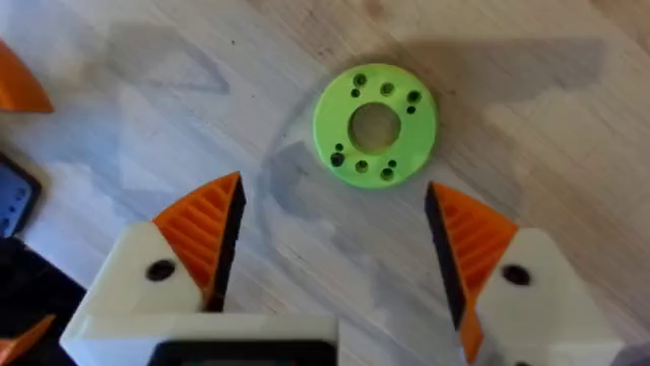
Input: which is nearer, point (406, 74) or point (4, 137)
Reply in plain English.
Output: Looking at point (406, 74) and point (4, 137), the camera sits closer to point (406, 74).
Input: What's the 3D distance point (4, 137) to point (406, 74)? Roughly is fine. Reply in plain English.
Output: Point (4, 137) and point (406, 74) sit about 14 inches from each other.
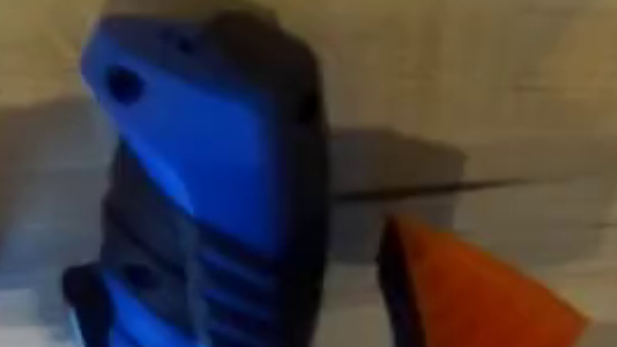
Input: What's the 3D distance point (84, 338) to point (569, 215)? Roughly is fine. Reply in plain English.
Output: Point (84, 338) and point (569, 215) sit about 5 inches from each other.
